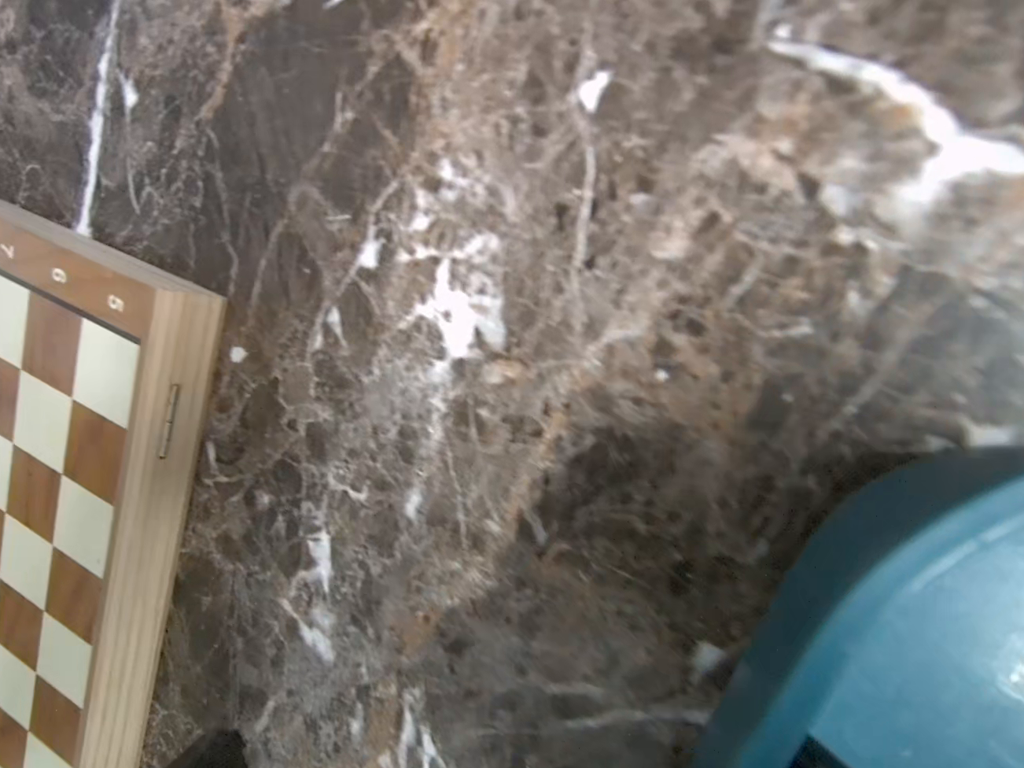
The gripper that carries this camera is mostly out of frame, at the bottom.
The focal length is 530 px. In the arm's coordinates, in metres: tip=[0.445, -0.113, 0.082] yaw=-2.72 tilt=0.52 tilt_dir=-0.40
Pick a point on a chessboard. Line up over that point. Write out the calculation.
Chessboard: pixel (42, 452)
Spot straight below the gripper: (573, 612)
Error right in the picture ≈ -0.175 m
Error up in the picture ≈ 0.043 m
Picture right, in the arm's axes = (cos(yaw), sin(yaw)) = (cos(-2.72), sin(-2.72)) = (-0.912, -0.409)
Picture up, in the arm's axes = (-sin(yaw), cos(yaw)) = (0.409, -0.912)
Move = error right * picture right + error up * picture up = -0.175 * (-0.912, -0.409) + 0.043 * (0.409, -0.912) = (0.177, 0.032) m
Goal = tip + move = (0.445, -0.113) + (0.177, 0.032) = (0.622, -0.081) m
Length of the move = sqrt(0.177^2 + 0.032^2) = 0.180 m
Lined up before moving (within 0.02 m)? 0.180 >= 0.02, so no
